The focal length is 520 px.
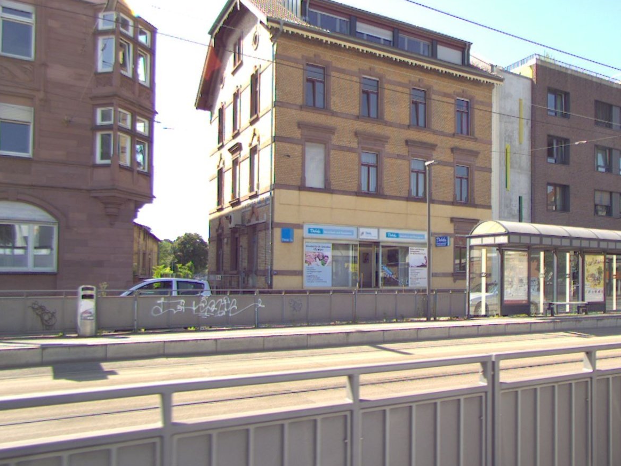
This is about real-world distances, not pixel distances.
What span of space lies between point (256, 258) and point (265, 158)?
470cm

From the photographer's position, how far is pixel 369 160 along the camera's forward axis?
2684 centimetres

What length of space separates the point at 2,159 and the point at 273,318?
12641 mm

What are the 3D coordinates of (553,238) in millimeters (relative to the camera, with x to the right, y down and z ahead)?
(7624, 144, 15772)

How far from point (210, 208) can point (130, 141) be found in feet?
41.9

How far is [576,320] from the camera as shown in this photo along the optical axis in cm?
1539

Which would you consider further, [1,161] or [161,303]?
[1,161]

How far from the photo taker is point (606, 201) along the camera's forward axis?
34.5 metres

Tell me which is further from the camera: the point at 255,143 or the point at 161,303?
the point at 255,143

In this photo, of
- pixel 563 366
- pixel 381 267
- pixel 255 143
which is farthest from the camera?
pixel 381 267

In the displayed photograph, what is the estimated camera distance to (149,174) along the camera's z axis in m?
22.9

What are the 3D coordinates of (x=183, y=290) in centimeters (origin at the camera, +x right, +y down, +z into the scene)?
(-357, 158, 1532)

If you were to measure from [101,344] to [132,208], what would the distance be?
43.1 feet

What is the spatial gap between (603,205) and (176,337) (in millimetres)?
33288

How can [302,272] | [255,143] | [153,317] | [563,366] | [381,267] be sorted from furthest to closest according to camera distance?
[381,267], [255,143], [302,272], [153,317], [563,366]

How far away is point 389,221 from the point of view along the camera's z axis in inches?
1058

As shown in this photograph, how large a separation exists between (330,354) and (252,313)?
12.7 feet

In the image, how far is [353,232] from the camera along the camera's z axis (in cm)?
2598

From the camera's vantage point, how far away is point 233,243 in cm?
3046

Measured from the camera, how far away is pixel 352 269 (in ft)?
85.3

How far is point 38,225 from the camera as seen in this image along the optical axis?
2083cm

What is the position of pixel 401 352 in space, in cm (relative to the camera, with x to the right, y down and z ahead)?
(183, 230, 1028)

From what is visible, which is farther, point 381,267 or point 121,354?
point 381,267
